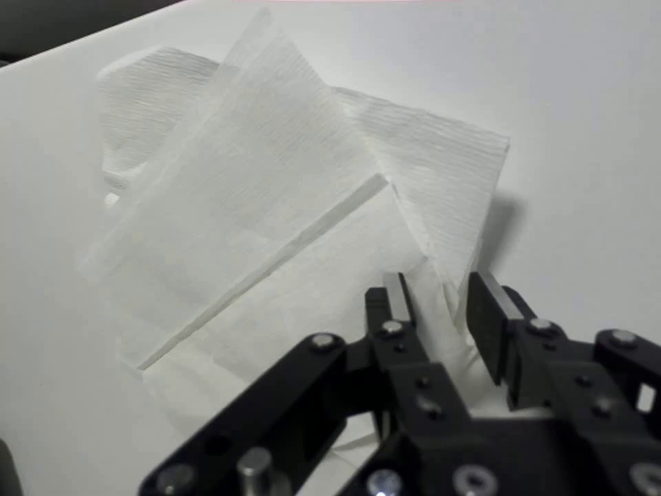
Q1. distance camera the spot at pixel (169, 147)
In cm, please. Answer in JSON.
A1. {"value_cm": 23.3}

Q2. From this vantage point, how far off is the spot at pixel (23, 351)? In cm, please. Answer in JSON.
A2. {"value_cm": 36.9}

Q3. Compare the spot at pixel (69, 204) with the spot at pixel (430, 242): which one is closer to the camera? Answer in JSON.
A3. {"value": "spot at pixel (430, 242)"}

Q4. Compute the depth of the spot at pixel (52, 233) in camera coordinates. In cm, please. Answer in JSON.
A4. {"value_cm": 31.6}

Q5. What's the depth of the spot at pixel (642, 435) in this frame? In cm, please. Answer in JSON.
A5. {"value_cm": 7.8}

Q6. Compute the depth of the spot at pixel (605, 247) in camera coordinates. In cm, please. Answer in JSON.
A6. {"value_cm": 15.4}

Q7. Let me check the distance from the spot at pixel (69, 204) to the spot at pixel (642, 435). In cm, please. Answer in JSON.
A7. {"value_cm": 31.4}

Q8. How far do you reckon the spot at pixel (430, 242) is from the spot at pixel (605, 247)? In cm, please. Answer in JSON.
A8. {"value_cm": 5.9}

